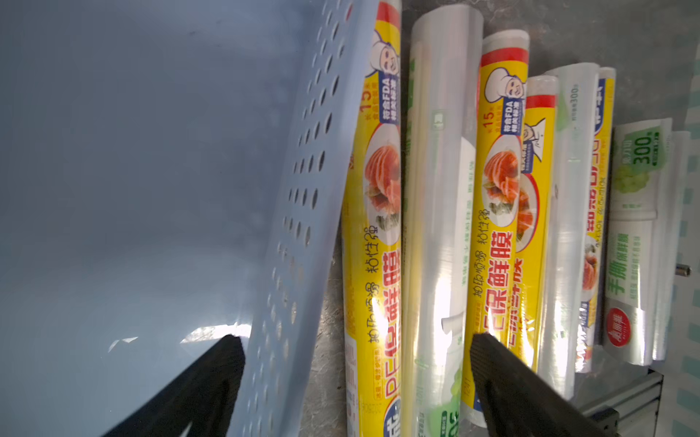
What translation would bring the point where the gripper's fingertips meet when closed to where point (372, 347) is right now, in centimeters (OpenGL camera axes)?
(1.2, -2.9, -5.8)

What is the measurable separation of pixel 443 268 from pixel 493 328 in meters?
0.086

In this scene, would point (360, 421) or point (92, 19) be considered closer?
point (92, 19)

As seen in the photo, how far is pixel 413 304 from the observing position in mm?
160

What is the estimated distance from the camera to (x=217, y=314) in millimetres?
147

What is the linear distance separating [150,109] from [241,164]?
0.048 meters

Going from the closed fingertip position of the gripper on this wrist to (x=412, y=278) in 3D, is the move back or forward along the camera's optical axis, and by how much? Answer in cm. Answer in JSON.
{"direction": "forward", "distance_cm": 6.4}

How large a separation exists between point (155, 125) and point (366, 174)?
0.113m

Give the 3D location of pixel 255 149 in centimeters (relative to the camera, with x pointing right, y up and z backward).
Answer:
(-5.8, 3.5, -14.7)

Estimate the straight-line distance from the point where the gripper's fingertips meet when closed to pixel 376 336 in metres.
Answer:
0.063

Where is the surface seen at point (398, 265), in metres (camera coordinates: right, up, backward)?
(0.029, -0.032, -0.156)

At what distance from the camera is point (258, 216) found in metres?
0.152

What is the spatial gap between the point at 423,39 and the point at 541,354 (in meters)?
0.277

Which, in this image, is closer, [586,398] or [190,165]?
[190,165]

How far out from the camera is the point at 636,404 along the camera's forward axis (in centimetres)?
43.8

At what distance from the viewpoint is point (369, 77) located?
13.6 centimetres

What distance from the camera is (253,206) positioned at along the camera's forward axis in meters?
0.150

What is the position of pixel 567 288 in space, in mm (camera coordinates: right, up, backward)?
(196, -65, -223)

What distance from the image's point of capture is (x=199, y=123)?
0.134 metres

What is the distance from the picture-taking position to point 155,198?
129 millimetres

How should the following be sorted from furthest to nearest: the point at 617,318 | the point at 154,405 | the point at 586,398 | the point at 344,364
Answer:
the point at 586,398 → the point at 617,318 → the point at 344,364 → the point at 154,405

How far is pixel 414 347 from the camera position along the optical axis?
16.3 centimetres

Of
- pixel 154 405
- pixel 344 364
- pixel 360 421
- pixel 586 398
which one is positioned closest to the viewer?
pixel 154 405

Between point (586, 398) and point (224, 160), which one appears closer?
point (224, 160)

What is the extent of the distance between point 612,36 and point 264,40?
0.431 metres

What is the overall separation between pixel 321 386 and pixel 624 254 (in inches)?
15.83

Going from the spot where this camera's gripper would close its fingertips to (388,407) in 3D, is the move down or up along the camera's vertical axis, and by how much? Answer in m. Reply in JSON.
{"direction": "down", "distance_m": 0.069}
